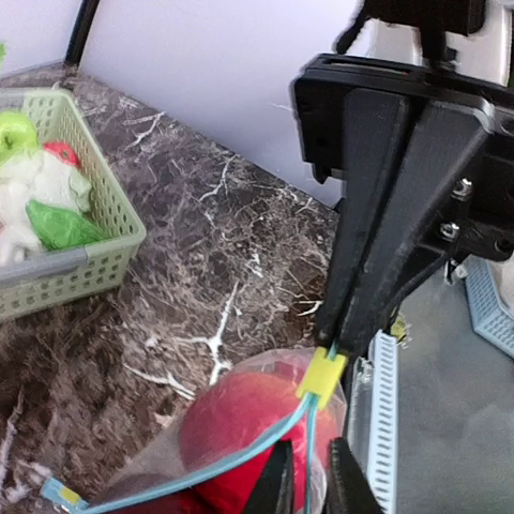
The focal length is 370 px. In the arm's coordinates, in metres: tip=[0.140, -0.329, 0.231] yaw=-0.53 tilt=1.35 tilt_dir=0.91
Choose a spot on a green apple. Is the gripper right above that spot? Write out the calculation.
Green apple: pixel (8, 131)
Spot straight below the gripper: (239, 493)
Error right in the picture ≈ -0.273 m
Error up in the picture ≈ 0.248 m
Picture right, in the arm's axes = (cos(yaw), sin(yaw)) = (cos(-0.53), sin(-0.53)) = (0.863, -0.506)
Picture up, in the arm's axes = (-sin(yaw), cos(yaw)) = (0.506, 0.863)
Move = error right × picture right + error up × picture up = -0.273 × (0.863, -0.506) + 0.248 × (0.506, 0.863) = (-0.110, 0.352) m
New position = tip + move = (0.140, -0.329) + (-0.110, 0.352) = (0.030, 0.023) m
Distance to move = √((-0.110)² + 0.352²) = 0.369 m
Lined up (within 0.02 m)? 0.369 ≥ 0.02, so no
